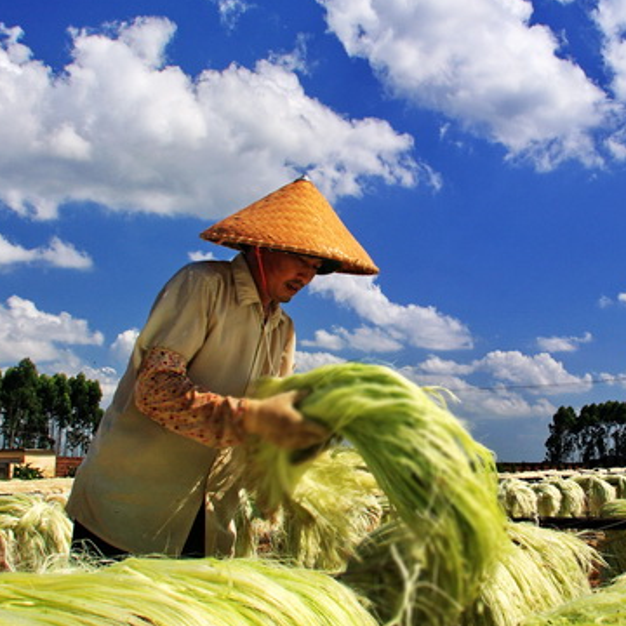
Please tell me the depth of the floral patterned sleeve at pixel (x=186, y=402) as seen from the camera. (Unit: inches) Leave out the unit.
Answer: 94.9
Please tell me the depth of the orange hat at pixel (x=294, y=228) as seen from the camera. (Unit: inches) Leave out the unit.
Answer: 108.3
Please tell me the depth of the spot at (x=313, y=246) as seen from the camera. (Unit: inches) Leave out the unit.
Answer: 107.3
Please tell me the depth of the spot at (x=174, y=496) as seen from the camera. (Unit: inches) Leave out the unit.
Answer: 115.1
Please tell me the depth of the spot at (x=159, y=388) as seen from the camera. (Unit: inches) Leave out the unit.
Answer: 97.2
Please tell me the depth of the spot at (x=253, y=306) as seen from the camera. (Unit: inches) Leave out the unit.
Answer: 112.9
